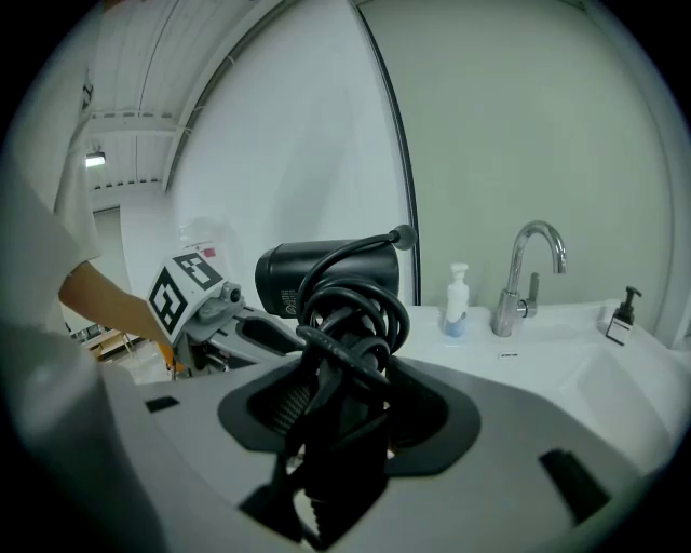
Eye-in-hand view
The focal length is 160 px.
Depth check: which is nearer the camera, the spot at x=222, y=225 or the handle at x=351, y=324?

the handle at x=351, y=324

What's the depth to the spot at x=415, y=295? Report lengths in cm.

about 56.7 centimetres

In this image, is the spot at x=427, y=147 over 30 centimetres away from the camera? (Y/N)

Y

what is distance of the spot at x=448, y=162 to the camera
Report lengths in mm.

about 418 millimetres

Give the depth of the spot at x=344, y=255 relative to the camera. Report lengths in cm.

about 11.4 centimetres

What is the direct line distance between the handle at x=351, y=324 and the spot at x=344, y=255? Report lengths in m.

about 0.048 metres

